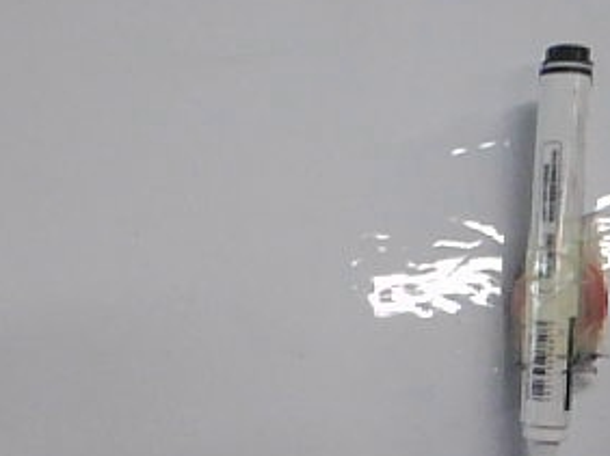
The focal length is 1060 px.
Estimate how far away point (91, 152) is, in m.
0.33
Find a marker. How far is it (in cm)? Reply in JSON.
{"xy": [563, 102], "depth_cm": 30.7}
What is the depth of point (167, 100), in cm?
32.8
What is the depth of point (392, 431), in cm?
33.2
